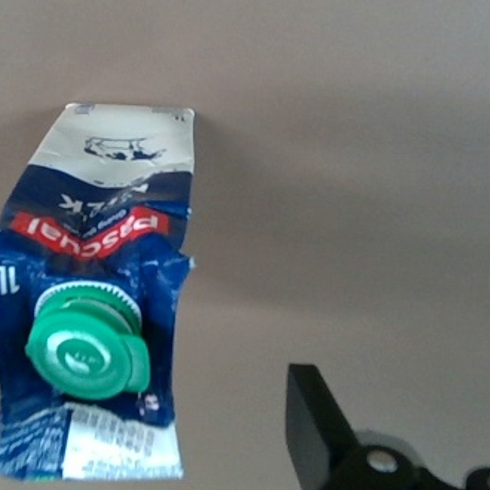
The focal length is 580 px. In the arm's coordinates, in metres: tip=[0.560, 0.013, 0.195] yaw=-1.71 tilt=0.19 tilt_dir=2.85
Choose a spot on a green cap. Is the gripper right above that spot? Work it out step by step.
Green cap: at (85, 352)
Going straight down, the gripper lands at: (123, 377)
Gap right in the picture ≈ -0.010 m
Gap up in the picture ≈ 0.012 m
Picture right, in the arm's axes = (cos(yaw), sin(yaw)) = (cos(-1.71), sin(-1.71)) = (-0.139, -0.990)
Picture up, in the arm's axes = (-sin(yaw), cos(yaw)) = (0.990, -0.139)
Move = gap right × picture right + gap up × picture up = -0.010 × (-0.139, -0.990) + 0.012 × (0.990, -0.139) = (0.013, 0.008) m
Target = tip + move = (0.560, 0.013) + (0.013, 0.008) = (0.573, 0.021) m
Distance to move = √(0.013² + 0.008²) = 0.015 m
Lined up (within 0.02 m)? 0.015 < 0.02, so yes
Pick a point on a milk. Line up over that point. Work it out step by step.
Milk: at (95, 257)
Going straight down, the gripper lands at: (123, 377)
Gap right in the picture ≈ -0.009 m
Gap up in the picture ≈ 0.028 m
Picture right, in the arm's axes = (cos(yaw), sin(yaw)) = (cos(-1.71), sin(-1.71)) = (-0.139, -0.990)
Picture up, in the arm's axes = (-sin(yaw), cos(yaw)) = (0.990, -0.139)
Move = gap right × picture right + gap up × picture up = -0.009 × (-0.139, -0.990) + 0.028 × (0.990, -0.139) = (0.029, 0.005) m
Target = tip + move = (0.560, 0.013) + (0.029, 0.005) = (0.589, 0.018) m
Distance to move = √(0.029² + 0.005²) = 0.029 m
Lined up already (within 0.02 m)? 0.029 ≥ 0.02, so no
